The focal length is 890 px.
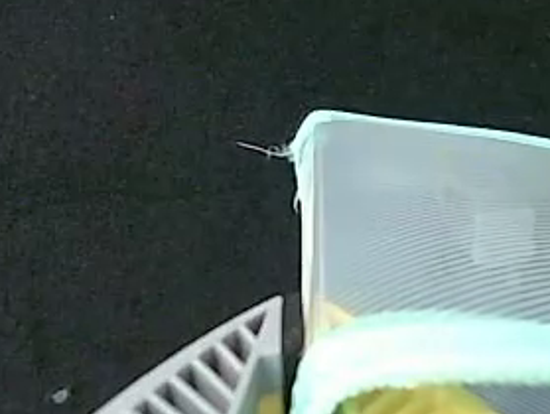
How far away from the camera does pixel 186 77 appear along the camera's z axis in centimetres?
30.3

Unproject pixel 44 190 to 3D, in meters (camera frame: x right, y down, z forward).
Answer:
(-0.073, -0.005, 0.291)

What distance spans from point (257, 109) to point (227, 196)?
0.105 ft

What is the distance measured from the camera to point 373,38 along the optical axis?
12.14 inches

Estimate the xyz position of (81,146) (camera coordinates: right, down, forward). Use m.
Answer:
(-0.062, -0.020, 0.295)

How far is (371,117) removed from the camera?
11.75 inches

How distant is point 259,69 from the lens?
0.999 feet

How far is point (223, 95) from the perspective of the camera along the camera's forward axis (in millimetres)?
302

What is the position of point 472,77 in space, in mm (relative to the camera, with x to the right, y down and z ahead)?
(68, -45, 305)

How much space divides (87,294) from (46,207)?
1.23 inches

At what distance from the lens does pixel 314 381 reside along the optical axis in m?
0.105

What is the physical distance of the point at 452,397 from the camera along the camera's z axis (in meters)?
0.102

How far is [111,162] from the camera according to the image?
0.294 metres

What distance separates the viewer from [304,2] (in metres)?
0.312
